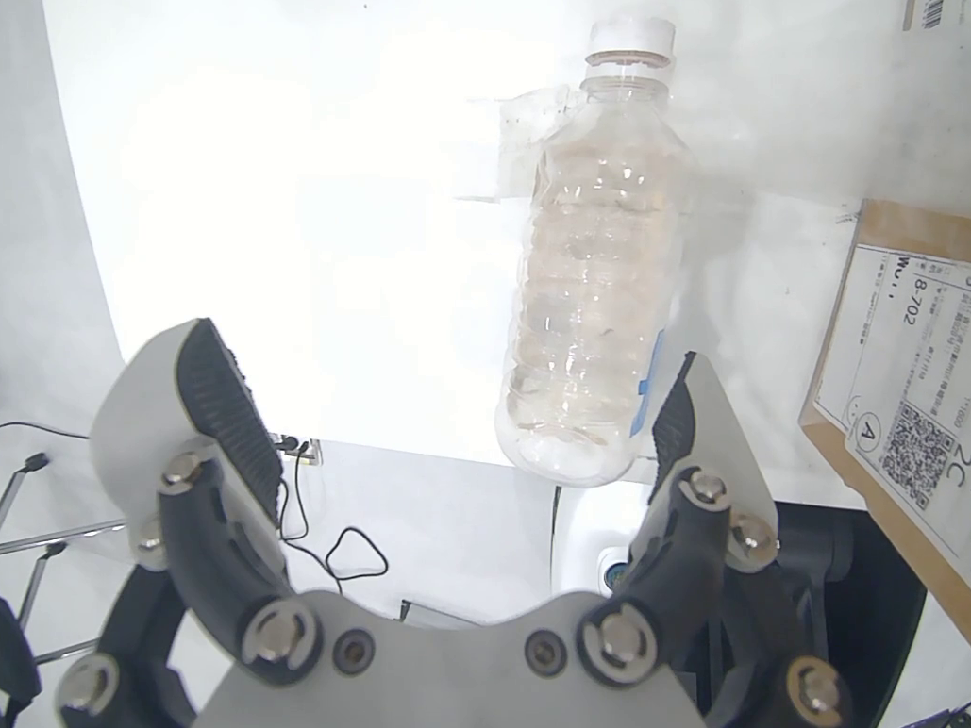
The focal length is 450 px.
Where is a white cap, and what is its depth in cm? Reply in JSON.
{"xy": [632, 38], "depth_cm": 14.6}
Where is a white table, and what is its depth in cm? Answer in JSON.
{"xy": [291, 114], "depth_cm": 23.1}
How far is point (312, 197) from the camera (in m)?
0.243
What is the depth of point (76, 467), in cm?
136.5
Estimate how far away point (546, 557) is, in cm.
104.0
